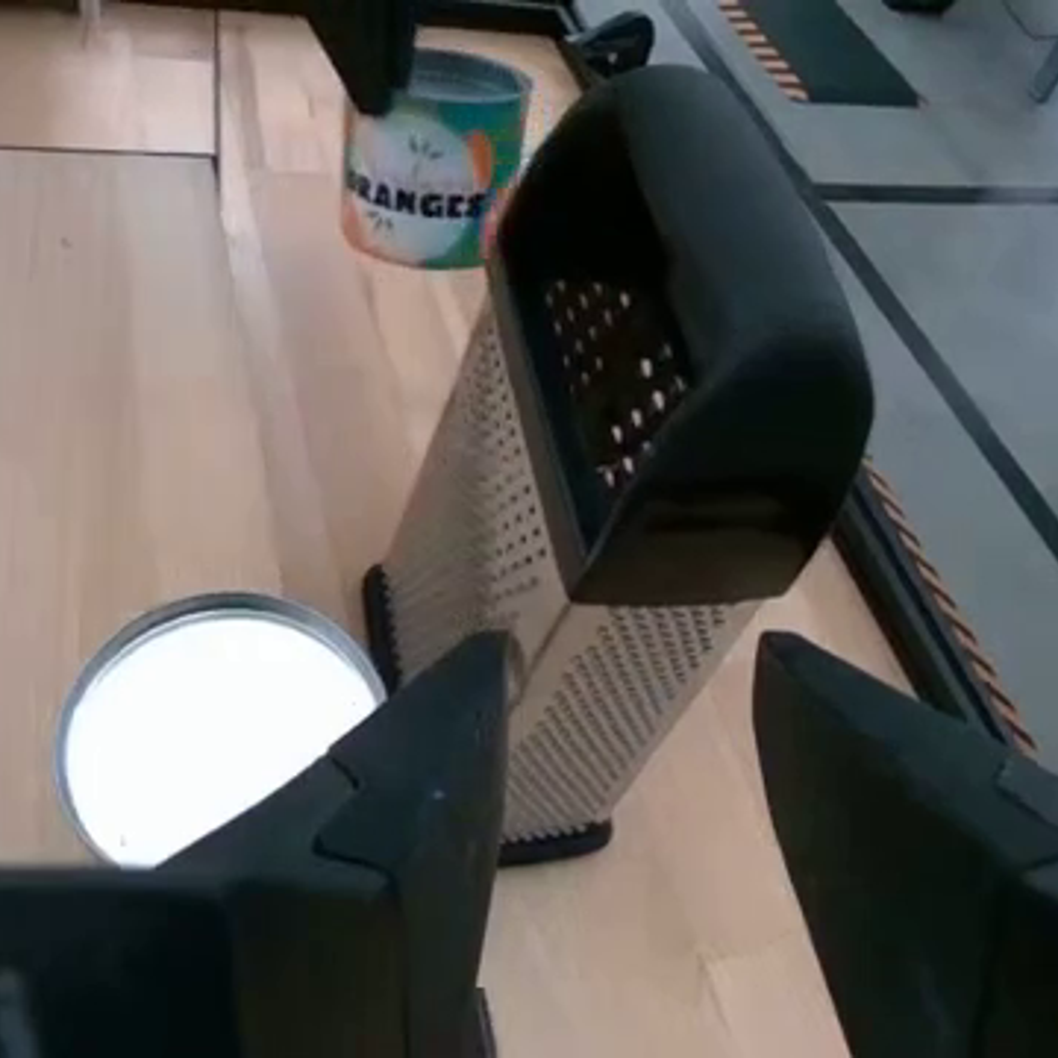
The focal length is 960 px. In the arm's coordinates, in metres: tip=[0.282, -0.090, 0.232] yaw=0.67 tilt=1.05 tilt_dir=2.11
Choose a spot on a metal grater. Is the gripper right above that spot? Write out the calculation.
Metal grater: at (618, 442)
Where the gripper would land: (408, 1041)
Error right in the picture ≈ 0.015 m
Error up in the picture ≈ 0.084 m
Picture right, in the arm's axes = (cos(yaw), sin(yaw)) = (cos(0.67), sin(0.67)) = (0.784, 0.621)
Picture up, in the arm's axes = (-sin(yaw), cos(yaw)) = (-0.621, 0.784)
Move = error right * picture right + error up * picture up = 0.015 * (0.784, 0.621) + 0.084 * (-0.621, 0.784) = (-0.040, 0.075) m
Target = tip + move = (0.282, -0.090) + (-0.040, 0.075) = (0.242, -0.015) m
Length of the move = sqrt((-0.040)^2 + 0.075^2) = 0.085 m
Lined up (within 0.02 m)? 0.085 >= 0.02, so no
